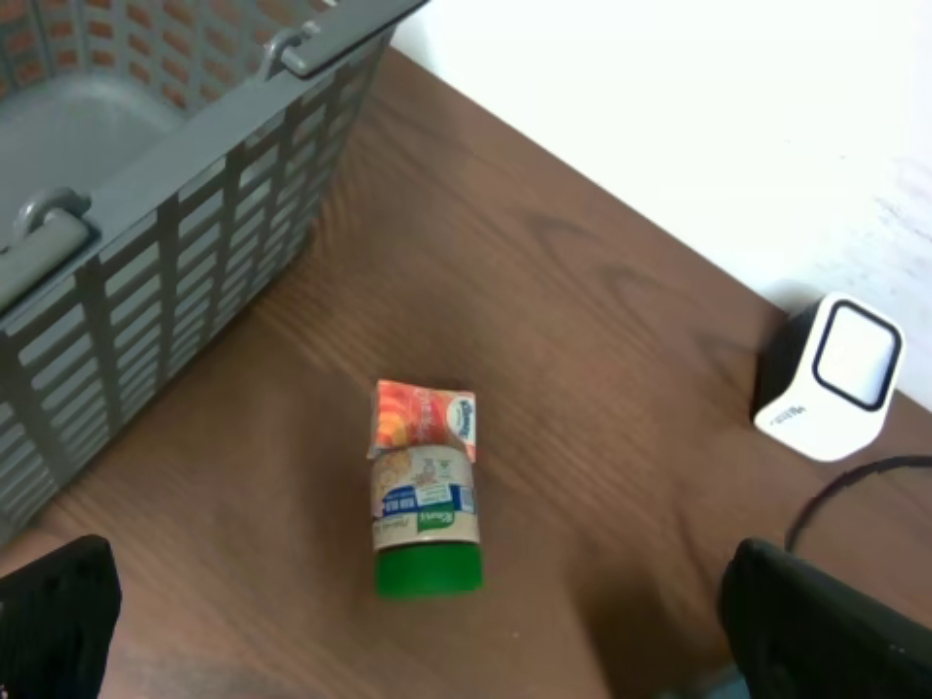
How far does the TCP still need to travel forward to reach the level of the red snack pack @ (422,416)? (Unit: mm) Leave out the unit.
303
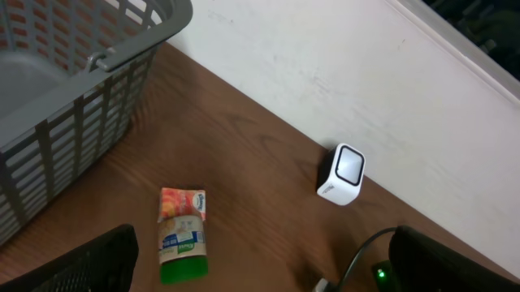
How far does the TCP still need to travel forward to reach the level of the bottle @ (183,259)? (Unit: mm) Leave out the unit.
183
